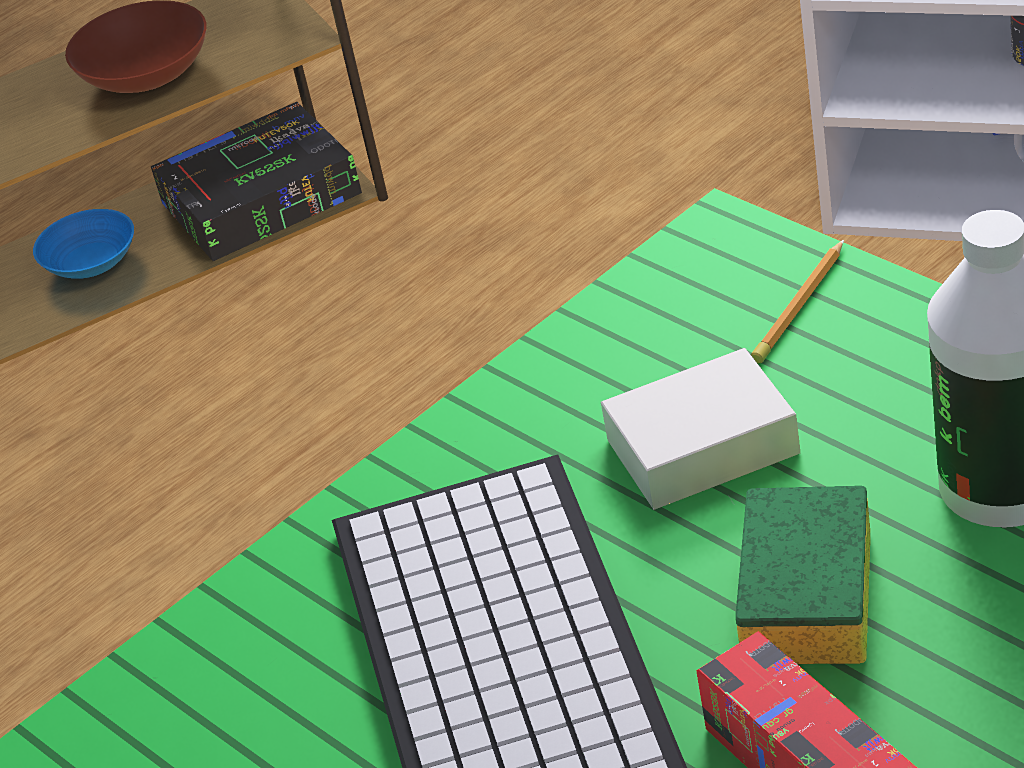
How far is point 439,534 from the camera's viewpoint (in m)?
1.30

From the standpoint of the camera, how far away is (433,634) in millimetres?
1248

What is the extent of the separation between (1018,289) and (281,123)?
1988 millimetres

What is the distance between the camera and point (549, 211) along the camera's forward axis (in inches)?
116.26

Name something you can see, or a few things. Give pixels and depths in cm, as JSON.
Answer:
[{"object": "box", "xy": [700, 428], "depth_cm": 131.6}, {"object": "pencil", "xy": [796, 304], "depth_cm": 141.9}]

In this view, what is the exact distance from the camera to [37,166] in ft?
9.14

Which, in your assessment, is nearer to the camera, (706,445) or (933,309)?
(933,309)

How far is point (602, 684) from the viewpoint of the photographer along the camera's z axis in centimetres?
120.6

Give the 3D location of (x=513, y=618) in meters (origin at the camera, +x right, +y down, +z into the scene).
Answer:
(0.001, 0.120, 1.247)

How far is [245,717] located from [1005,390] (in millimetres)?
418

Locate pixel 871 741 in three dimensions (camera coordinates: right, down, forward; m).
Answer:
(0.164, 0.163, 1.112)

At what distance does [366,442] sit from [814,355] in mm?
1330

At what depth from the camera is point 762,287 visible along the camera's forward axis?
1449mm

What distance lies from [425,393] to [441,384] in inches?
0.86

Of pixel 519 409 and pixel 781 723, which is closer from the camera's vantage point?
pixel 781 723

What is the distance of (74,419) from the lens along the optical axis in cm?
279.3

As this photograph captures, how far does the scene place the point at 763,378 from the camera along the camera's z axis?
1.34 meters

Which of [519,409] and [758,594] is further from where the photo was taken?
[519,409]
